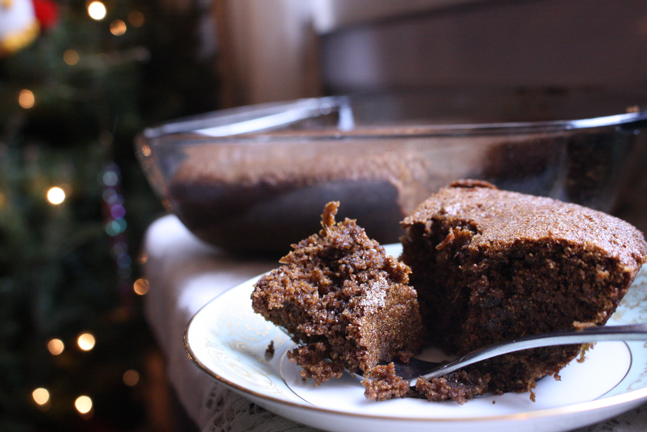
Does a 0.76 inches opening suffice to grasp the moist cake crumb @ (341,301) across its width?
No

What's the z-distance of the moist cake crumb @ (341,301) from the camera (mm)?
167 millimetres

